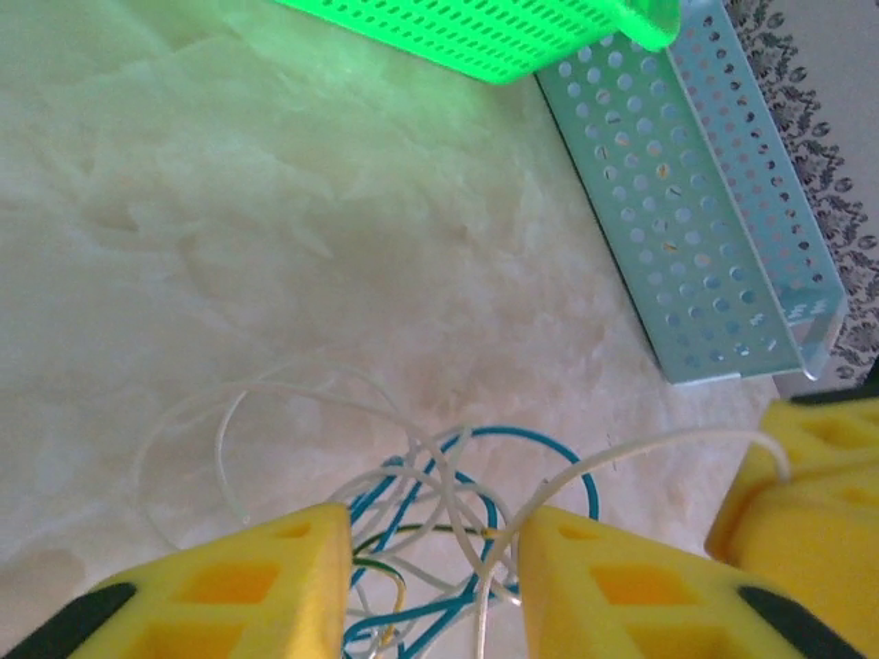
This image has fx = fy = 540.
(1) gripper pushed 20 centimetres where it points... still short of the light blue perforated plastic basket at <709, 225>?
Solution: Yep.
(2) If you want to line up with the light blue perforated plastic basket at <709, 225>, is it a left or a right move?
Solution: Right.
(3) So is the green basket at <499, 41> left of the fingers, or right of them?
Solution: Right.
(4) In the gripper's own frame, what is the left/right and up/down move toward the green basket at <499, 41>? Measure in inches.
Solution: 1.2 inches to the right; 3.4 inches up.
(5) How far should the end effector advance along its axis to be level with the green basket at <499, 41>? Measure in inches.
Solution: 9.1 inches.
